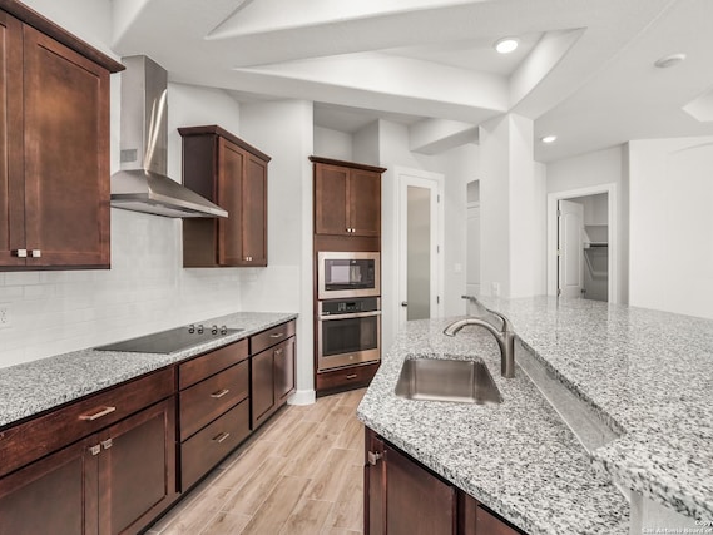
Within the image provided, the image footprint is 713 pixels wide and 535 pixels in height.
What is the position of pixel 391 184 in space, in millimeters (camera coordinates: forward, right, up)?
(4231, 399, 955)

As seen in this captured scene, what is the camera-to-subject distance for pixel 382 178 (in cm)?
426

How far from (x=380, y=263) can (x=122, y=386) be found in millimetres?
2814

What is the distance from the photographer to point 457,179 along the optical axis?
497 centimetres

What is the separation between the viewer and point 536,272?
5.37 meters

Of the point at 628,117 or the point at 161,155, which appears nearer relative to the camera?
the point at 161,155

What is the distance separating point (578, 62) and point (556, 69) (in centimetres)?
14

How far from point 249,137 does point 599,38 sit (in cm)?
288

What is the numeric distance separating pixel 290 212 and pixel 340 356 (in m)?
1.54

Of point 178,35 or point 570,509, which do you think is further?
point 178,35

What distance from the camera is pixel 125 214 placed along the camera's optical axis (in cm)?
232

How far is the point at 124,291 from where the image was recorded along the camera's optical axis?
233cm

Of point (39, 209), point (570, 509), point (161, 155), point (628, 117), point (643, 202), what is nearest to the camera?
point (570, 509)

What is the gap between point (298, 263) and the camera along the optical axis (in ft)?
11.6

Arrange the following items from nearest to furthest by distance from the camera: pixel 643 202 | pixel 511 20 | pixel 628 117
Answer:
1. pixel 511 20
2. pixel 628 117
3. pixel 643 202

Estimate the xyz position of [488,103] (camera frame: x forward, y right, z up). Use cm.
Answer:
(319, 113, 142)

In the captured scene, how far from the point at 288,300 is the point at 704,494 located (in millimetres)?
3272

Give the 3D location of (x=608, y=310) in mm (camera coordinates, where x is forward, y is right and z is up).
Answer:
(2432, 1639, -277)

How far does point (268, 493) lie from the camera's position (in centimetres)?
219

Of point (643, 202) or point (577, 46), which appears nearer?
point (577, 46)

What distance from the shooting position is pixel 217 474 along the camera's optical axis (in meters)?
2.37

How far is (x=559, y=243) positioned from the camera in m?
5.30

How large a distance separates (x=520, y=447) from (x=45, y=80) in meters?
2.20
